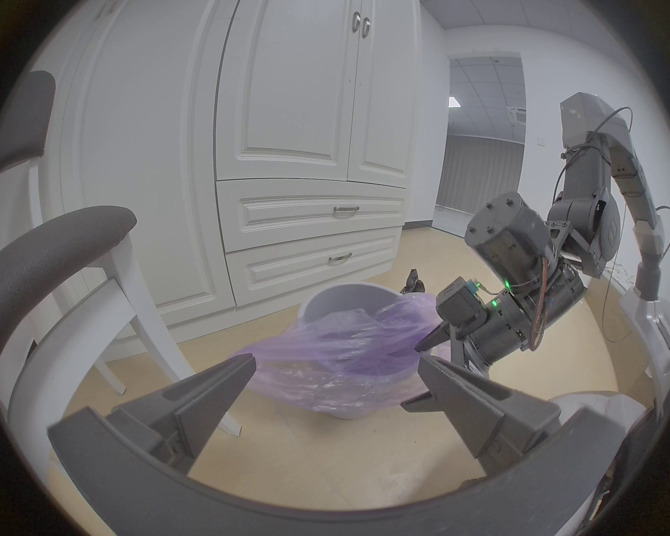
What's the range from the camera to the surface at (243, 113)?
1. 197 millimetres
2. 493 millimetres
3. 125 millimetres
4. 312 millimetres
4
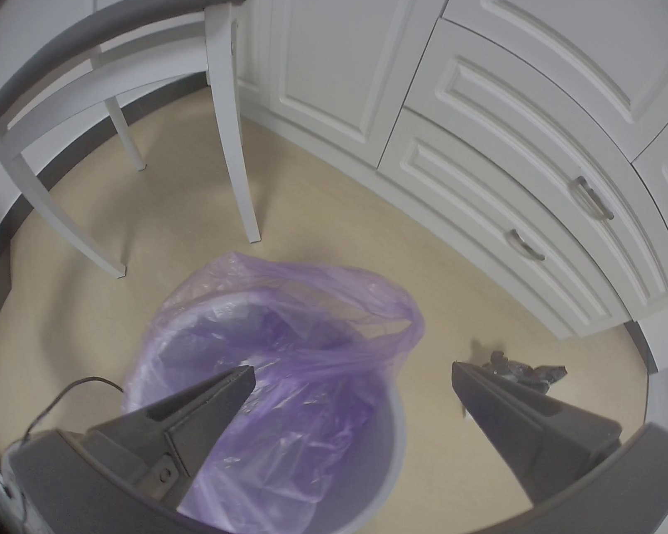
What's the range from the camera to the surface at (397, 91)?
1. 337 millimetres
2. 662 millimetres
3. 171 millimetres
1
